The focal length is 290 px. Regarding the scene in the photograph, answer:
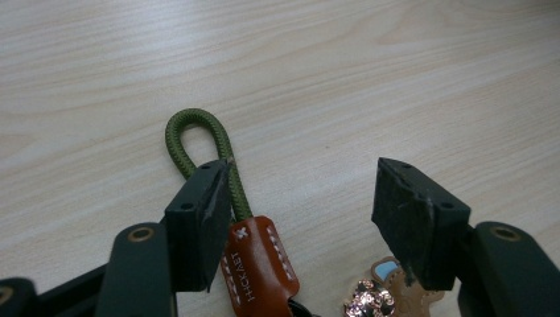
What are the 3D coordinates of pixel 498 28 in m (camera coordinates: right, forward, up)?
(0.157, 0.204, 0.094)

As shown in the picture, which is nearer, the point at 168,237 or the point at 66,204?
the point at 168,237

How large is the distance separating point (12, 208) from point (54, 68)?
80 mm

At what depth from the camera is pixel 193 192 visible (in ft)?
0.238

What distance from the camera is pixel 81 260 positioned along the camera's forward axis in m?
0.114

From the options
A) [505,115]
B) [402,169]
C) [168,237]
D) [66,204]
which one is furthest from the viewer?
[505,115]

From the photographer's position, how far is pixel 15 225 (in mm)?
118

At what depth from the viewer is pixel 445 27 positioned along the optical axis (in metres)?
0.200

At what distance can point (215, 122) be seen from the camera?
143 millimetres

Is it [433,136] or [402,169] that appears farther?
[433,136]

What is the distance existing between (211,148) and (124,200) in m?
0.045

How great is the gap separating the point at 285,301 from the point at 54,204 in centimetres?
10.7

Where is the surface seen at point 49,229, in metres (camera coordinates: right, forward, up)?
(-0.096, 0.119, -0.029)

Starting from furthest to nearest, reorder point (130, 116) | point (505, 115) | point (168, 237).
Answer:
point (505, 115)
point (130, 116)
point (168, 237)

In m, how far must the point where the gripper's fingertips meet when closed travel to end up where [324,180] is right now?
0.029

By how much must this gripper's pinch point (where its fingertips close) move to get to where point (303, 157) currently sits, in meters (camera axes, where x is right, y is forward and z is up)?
(0.002, 0.031, 0.008)

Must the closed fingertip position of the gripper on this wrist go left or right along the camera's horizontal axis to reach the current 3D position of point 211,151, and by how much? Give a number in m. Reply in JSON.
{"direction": "left", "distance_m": 0.043}

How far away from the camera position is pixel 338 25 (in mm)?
191

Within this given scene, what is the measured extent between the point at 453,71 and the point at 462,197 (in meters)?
0.086

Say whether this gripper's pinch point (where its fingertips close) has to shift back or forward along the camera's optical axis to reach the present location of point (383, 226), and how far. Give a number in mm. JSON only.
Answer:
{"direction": "back", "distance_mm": 19}

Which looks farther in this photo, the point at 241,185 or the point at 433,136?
the point at 433,136

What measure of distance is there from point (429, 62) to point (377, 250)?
0.128 m

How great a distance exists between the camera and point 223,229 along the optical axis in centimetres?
8.6

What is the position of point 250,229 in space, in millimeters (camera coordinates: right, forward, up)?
(-12, 113, -28)

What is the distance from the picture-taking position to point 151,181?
5.18 inches

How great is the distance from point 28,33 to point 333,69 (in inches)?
7.07

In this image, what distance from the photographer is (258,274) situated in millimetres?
104
